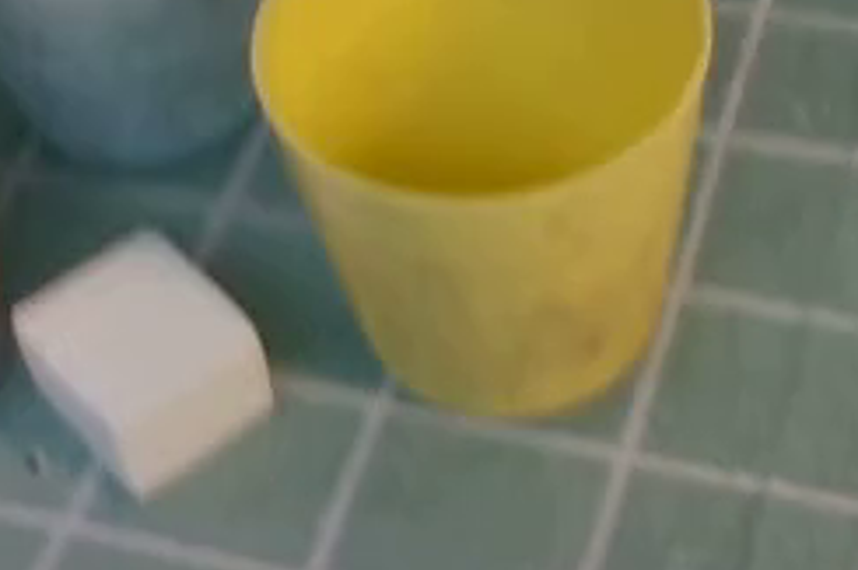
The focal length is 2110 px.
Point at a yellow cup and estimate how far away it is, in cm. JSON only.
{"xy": [481, 54], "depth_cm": 42.1}
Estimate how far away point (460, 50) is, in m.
0.420
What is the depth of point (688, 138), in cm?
37.0
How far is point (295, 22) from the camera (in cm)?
38.5
